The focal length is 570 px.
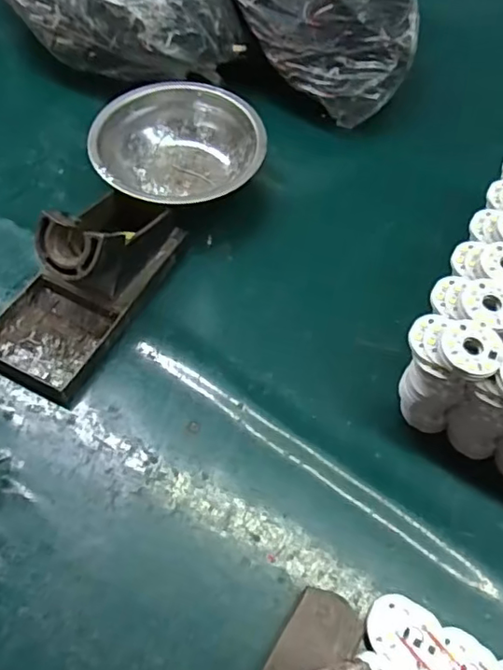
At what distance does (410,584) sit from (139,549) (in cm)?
14.7

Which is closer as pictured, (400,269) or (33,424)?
(33,424)

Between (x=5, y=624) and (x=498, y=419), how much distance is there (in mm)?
272

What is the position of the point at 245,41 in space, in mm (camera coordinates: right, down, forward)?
(-5, -248, 482)

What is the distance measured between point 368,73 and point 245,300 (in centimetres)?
22.3

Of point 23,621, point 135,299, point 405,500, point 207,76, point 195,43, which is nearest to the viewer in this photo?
point 23,621

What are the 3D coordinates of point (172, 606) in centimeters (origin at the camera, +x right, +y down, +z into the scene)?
(-4.1, 14.0, 29.6)

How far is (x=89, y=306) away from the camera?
0.385m

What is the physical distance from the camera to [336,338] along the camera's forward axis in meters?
0.386

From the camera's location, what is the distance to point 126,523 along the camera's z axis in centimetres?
31.6

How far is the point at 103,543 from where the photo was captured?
309 mm

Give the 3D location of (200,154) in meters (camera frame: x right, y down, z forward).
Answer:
(-0.042, -0.148, 0.468)

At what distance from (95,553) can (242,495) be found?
0.084 m

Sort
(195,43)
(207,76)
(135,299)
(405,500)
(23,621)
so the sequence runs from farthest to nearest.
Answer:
(207,76) > (195,43) > (135,299) > (405,500) > (23,621)

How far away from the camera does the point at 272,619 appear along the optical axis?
29.6cm

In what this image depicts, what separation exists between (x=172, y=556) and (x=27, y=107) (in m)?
0.396

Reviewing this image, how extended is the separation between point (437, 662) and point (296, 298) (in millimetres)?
232

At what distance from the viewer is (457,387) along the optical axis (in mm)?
302

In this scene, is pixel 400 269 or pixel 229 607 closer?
pixel 229 607

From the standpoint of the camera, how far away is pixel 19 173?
0.451 metres

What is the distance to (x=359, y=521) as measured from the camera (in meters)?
0.320

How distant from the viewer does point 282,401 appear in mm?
361

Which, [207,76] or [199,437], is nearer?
[199,437]
